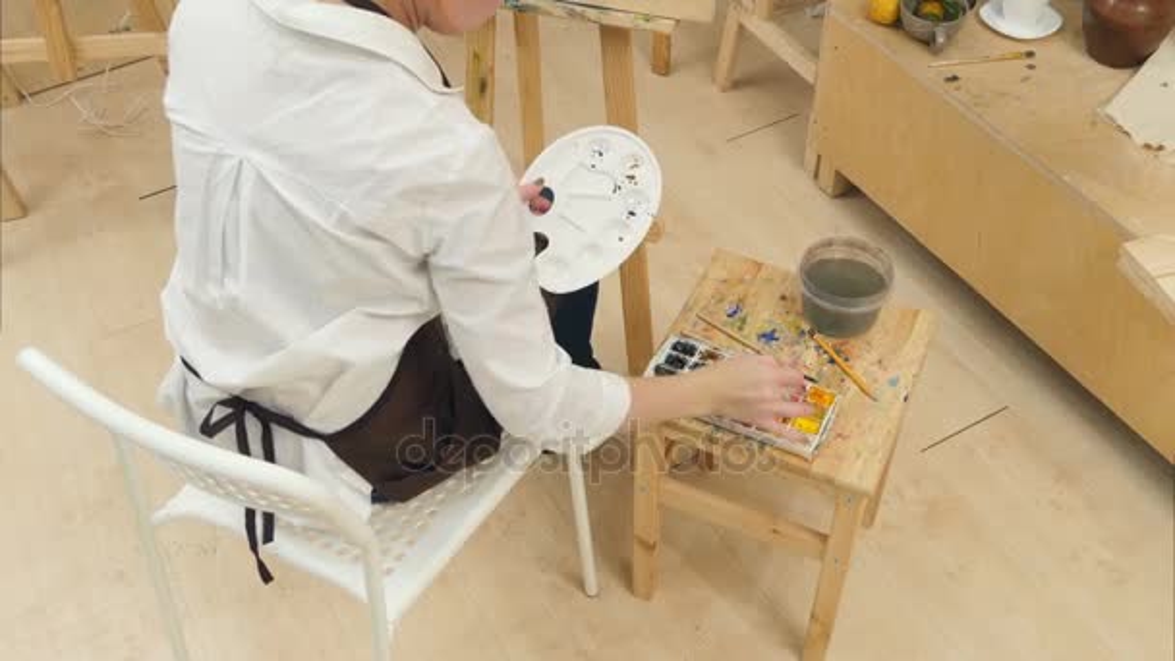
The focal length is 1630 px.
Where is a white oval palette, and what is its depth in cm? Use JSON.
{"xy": [594, 203], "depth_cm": 251.5}
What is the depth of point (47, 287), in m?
3.38
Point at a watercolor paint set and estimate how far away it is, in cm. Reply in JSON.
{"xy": [712, 354], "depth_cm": 244.7}
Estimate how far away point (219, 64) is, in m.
1.92
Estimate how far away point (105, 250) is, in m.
3.46
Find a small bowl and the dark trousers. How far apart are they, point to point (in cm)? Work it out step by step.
Small bowl: pixel (845, 285), depth: about 246.9 cm
Dark trousers: pixel (576, 323), depth: about 267.0 cm
Offset in the image plane: about 41.3 cm
Depth offset = 267.0 - 246.9 = 20.1 cm
Straight-line distance = sqrt(offset in the image plane^2 + depth offset^2) = sqrt(41.3^2 + 20.1^2) = 45.9 cm
